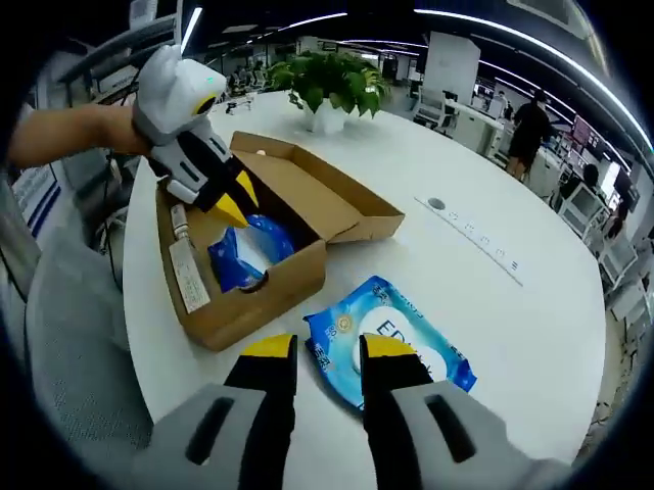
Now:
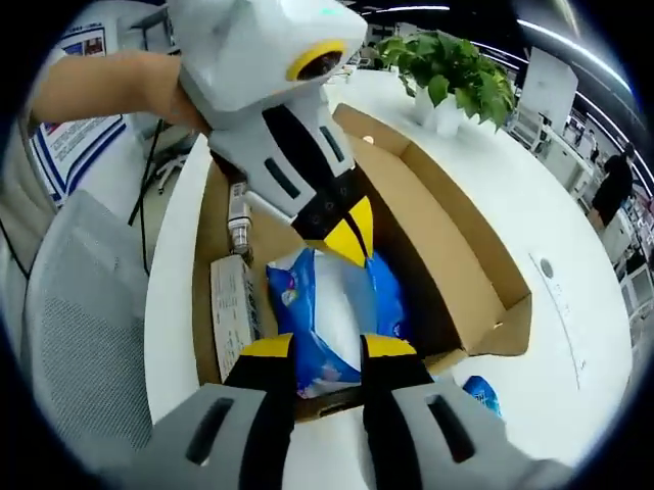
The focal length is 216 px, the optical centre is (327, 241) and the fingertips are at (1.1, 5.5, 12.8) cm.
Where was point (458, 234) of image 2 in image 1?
[329, 191]
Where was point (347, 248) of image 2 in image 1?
[233, 211]
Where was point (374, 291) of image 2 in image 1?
[272, 241]
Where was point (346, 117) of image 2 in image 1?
[241, 141]
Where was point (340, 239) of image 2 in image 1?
[226, 204]
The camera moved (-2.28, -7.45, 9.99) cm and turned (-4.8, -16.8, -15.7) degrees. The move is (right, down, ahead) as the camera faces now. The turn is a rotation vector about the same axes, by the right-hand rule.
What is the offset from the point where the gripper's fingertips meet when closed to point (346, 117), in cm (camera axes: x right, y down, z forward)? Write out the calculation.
In image 1: (241, 141)
Lens distortion: too large to triangulate
Depth by eye ≈ 26.2 cm
Right of the camera ≈ 2.6 cm
Down from the camera ≈ -17.1 cm
Offset = (right, down, depth) − fingertips = (2.6, -17.1, 26.2) − (1.1, 5.5, 12.8) = (1.5, -22.6, 13.4) cm
Between the fingers? no
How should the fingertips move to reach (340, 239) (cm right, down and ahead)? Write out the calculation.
In image 1: (226, 204)
Lens distortion: too large to triangulate
Depth by eye ≈ 13.3 cm
Right of the camera = (x − centre x) × depth / focal length = (340 − 327) × 13.3 / 216 = 0.8 cm
Down from the camera = (y − centre y) × depth / focal length = (239 − 241) × 13.3 / 216 = -0.1 cm
Offset = (right, down, depth) − fingertips = (0.8, -0.1, 13.3) − (1.1, 5.5, 12.8) = (-0.3, -5.6, 0.5) cm
Between the fingers? no
